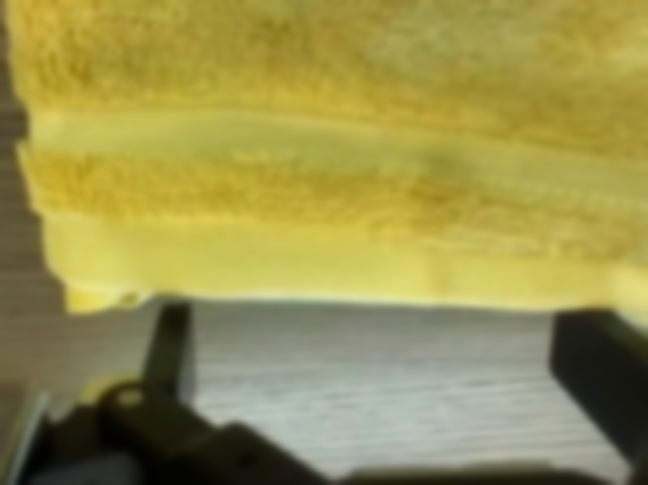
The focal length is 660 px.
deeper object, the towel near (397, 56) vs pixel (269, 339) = Pixel (269, 339)
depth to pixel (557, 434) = 203 mm
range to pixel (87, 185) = 131 mm
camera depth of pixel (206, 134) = 131 mm
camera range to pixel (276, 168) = 134 mm
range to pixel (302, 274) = 142 mm
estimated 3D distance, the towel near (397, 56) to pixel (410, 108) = 10 mm
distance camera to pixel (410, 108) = 134 mm
